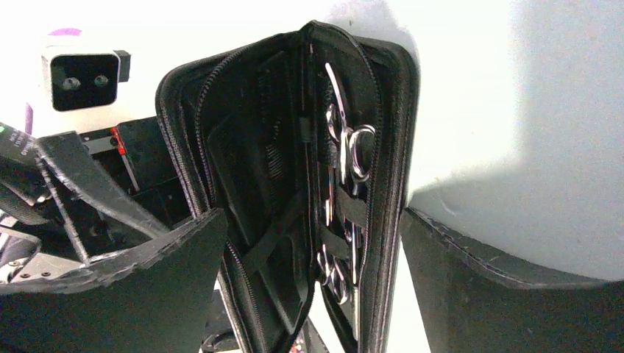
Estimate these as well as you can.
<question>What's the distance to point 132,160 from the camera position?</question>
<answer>22.3 centimeters.</answer>
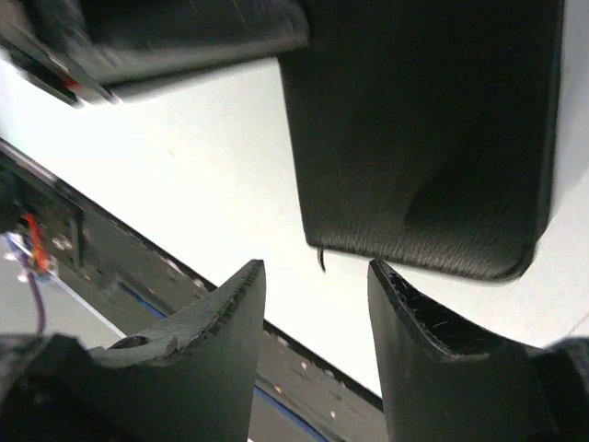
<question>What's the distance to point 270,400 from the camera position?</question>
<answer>29.2 centimeters.</answer>
